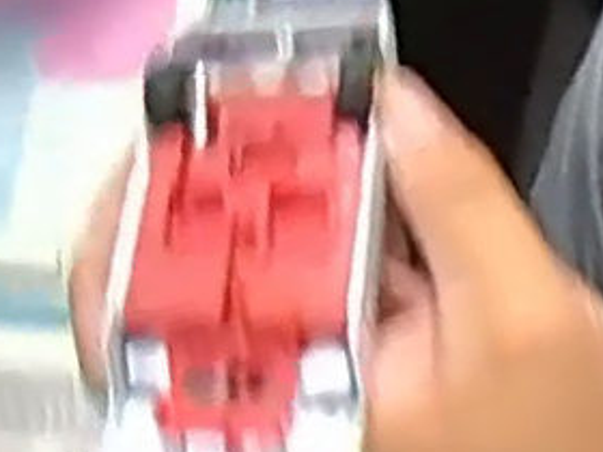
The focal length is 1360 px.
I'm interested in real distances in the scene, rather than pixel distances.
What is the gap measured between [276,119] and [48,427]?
115 mm

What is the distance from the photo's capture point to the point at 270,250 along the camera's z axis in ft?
0.93

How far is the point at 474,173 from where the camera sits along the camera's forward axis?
11.47 inches

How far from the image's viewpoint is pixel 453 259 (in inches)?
10.99

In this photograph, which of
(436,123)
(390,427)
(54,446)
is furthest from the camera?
(54,446)

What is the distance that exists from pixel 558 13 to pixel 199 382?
0.901 feet

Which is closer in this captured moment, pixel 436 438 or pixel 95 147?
pixel 436 438

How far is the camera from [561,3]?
501 millimetres

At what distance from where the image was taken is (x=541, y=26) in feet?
1.66

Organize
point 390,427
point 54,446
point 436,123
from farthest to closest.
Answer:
point 54,446, point 436,123, point 390,427

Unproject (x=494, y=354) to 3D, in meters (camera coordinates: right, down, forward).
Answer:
(0.038, 0.025, 0.270)

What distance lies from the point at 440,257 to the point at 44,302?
0.484 feet

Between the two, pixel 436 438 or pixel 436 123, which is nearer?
pixel 436 438

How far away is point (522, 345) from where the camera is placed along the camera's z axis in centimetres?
27.1

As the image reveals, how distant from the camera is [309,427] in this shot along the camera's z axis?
0.27 meters

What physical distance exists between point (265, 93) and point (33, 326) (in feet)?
0.35

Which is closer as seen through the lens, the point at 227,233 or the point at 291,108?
the point at 227,233

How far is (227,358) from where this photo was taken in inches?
10.91

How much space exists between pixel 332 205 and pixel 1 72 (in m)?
0.16

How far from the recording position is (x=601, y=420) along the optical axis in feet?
0.90

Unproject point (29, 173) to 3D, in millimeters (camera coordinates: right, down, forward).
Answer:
(-79, -15, 394)

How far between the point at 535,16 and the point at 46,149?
0.673 ft

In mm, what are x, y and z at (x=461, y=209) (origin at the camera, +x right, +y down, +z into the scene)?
(33, -3, 285)
